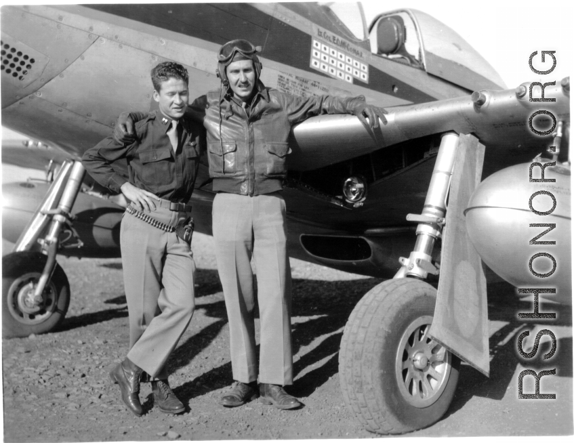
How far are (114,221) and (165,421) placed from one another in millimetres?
3450

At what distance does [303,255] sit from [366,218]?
2.97ft

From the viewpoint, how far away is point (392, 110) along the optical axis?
10.5ft

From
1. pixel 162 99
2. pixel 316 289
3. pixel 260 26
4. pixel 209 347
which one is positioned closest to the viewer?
pixel 162 99

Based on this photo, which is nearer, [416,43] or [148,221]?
[148,221]

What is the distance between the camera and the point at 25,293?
16.0 feet

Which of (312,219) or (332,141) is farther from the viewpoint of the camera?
(312,219)

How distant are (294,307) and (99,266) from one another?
4.13 m

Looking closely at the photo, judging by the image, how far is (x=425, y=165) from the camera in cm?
376

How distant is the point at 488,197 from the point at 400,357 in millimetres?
906

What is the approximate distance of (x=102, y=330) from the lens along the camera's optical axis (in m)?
5.26

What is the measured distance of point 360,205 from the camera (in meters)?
4.14

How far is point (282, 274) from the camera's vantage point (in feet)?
10.3

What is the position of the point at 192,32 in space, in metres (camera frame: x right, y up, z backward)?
(-0.58, 1.17, -3.66)

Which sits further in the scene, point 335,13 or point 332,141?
point 335,13

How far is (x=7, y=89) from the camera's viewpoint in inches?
138

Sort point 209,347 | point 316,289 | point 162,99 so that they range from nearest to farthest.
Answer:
point 162,99 < point 209,347 < point 316,289

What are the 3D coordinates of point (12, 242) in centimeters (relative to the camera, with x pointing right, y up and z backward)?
(-293, -22, -632)

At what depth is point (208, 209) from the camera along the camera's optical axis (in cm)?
523

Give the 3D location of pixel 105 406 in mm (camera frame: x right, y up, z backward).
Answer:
(-1038, -1059, -3383)

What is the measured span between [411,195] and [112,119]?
82.9 inches

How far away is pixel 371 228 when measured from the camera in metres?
4.86

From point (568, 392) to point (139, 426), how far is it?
2431mm
